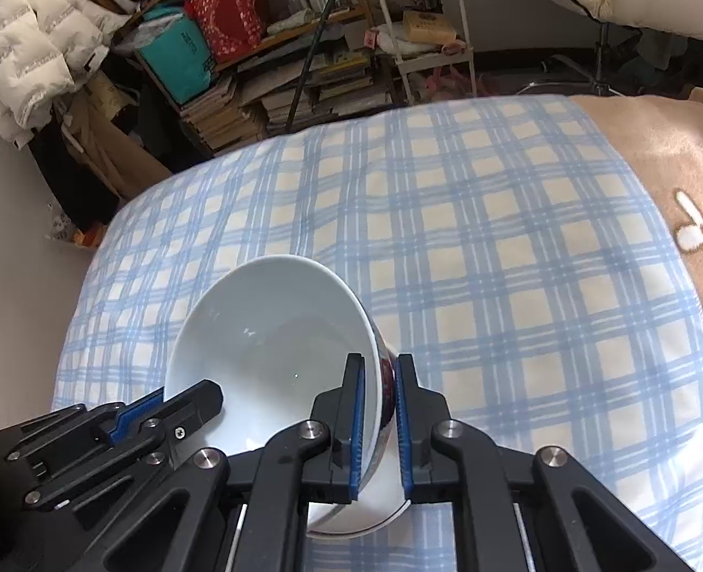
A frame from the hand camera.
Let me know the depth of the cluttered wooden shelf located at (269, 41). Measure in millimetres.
758 mm
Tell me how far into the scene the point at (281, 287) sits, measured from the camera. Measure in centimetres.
15.3 cm
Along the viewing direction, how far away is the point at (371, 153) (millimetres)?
354 mm
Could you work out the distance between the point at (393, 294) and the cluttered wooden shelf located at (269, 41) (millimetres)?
900 mm
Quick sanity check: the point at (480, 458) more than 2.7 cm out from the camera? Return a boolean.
True
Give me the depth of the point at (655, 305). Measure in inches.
6.9 in
